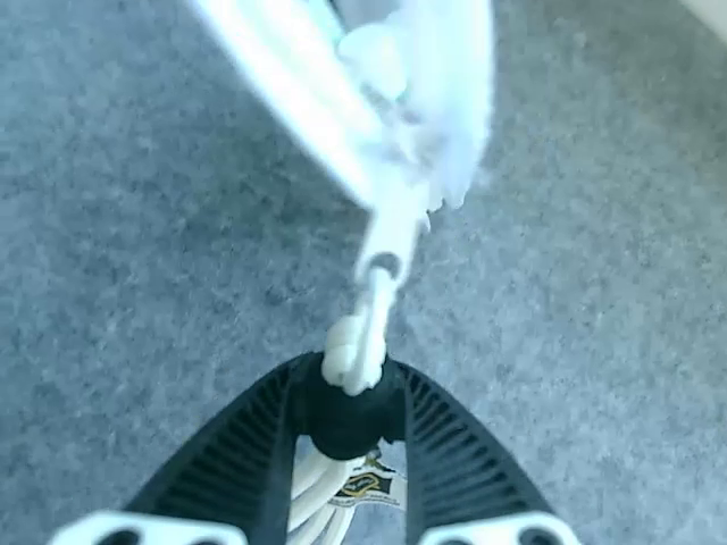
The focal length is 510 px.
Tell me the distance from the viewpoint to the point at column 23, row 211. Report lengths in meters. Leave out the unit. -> 0.217
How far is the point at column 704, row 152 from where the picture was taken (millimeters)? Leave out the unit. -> 317
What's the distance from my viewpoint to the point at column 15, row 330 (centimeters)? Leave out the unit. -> 20.4
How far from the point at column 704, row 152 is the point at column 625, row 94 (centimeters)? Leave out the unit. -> 6.1
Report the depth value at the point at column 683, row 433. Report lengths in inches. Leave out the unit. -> 10.2
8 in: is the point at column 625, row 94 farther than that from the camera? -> yep
